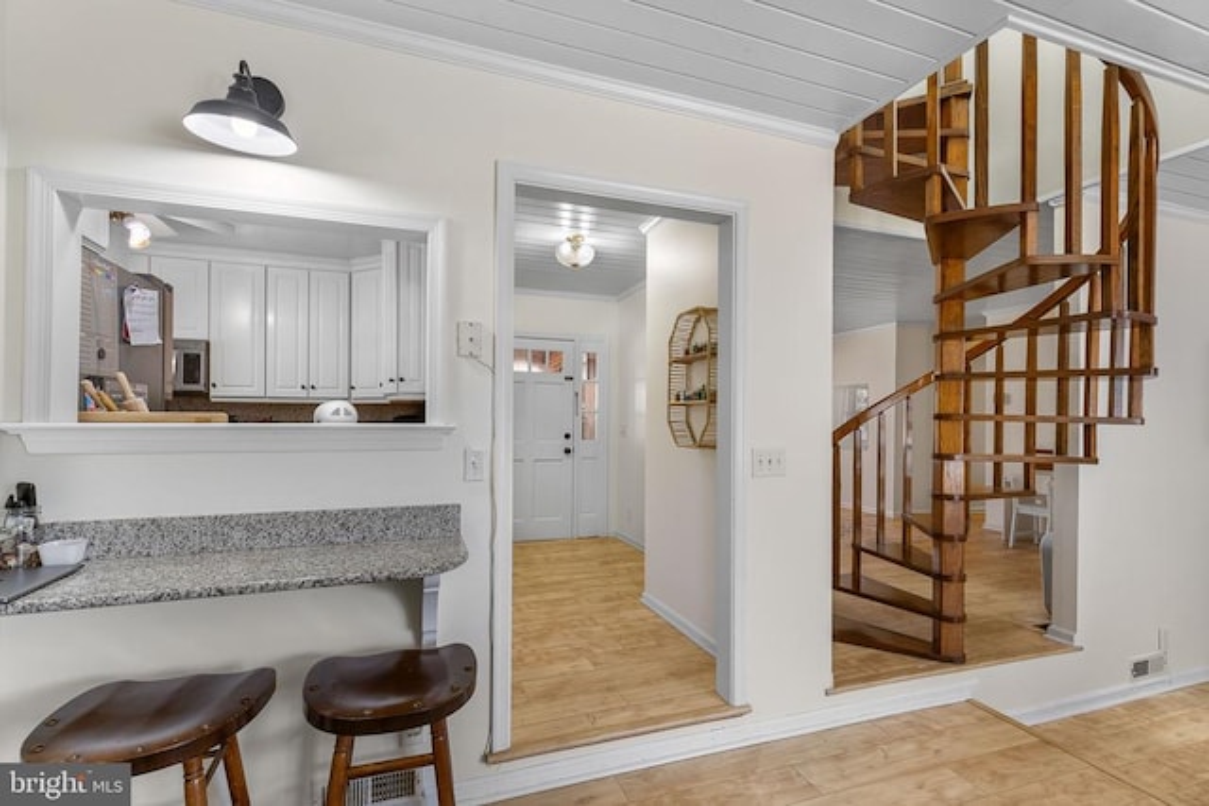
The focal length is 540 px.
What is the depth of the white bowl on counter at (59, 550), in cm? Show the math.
Edge pixels: (37, 553), (87, 551)
True span ≈ 12.7 cm
Span in the image = √((87 − 37)² + (553 − 551)²) = 50 px
Depth = focal length × true span ÷ span in the image = 540 × 12.7 ÷ 50 = 137.2 cm
